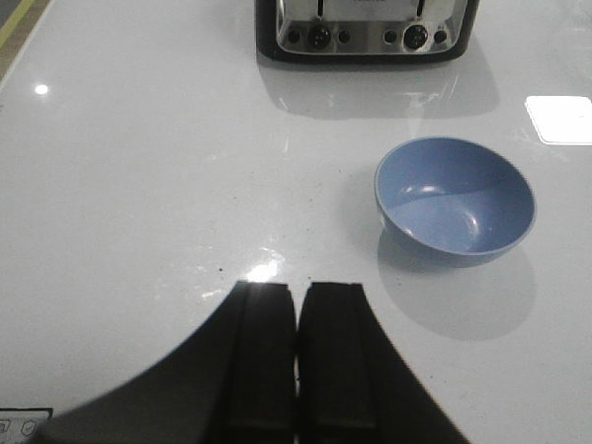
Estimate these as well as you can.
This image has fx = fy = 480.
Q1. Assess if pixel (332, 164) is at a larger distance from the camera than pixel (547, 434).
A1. Yes

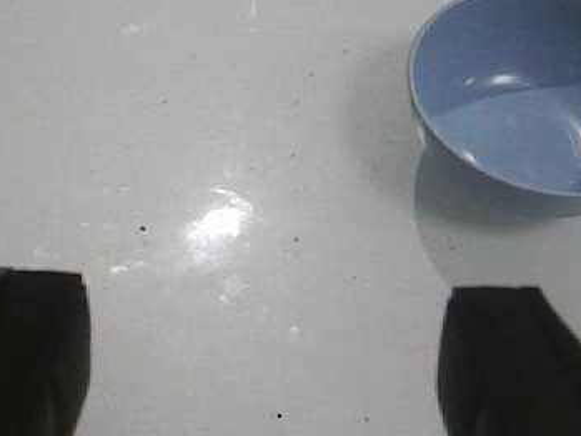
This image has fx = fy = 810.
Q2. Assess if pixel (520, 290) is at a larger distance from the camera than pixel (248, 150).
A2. No

